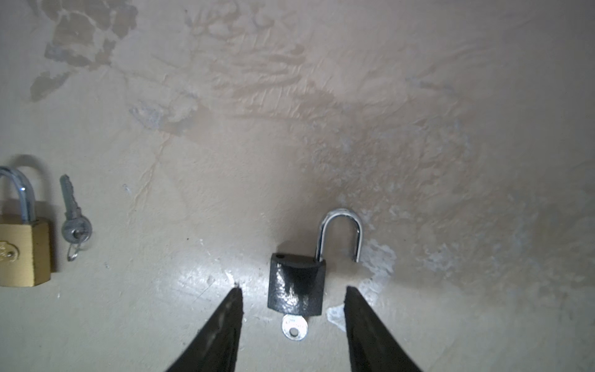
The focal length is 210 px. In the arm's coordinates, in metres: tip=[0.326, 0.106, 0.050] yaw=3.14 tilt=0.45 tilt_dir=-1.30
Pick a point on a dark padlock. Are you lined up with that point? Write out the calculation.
Dark padlock: at (296, 278)
Where the gripper would land: (297, 279)
Offset right in the image: about 0.000 m
Offset up in the image: about 0.000 m
Image right, in the arm's axes = (cos(yaw), sin(yaw)) = (cos(3.14), sin(3.14)) = (-1.000, 0.002)
Image up, in the arm's axes = (-sin(yaw), cos(yaw)) = (-0.002, -1.000)
Move = offset right * image right + offset up * image up = 0.000 * (-1.000, 0.002) + 0.000 * (-0.002, -1.000) = (0.000, 0.000) m
New position = tip + move = (0.326, 0.106) + (0.000, 0.000) = (0.326, 0.106) m
Length of the move = sqrt(0.000^2 + 0.000^2) = 0.000 m
Lined up (within 0.02 m)? 0.000 < 0.02, so yes
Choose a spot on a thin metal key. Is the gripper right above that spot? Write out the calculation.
Thin metal key: at (77, 229)
Where the gripper would land: (297, 279)
Offset right in the image: about -0.151 m
Offset up in the image: about 0.021 m
Image right, in the arm's axes = (cos(yaw), sin(yaw)) = (cos(3.14), sin(3.14)) = (-1.000, 0.002)
Image up, in the arm's axes = (-sin(yaw), cos(yaw)) = (-0.002, -1.000)
Move = offset right * image right + offset up * image up = -0.151 * (-1.000, 0.002) + 0.021 * (-0.002, -1.000) = (0.151, -0.021) m
New position = tip + move = (0.326, 0.106) + (0.151, -0.021) = (0.477, 0.085) m
Length of the move = sqrt(0.151^2 + (-0.021)^2) = 0.152 m
Lined up (within 0.02 m)? 0.152 >= 0.02, so no
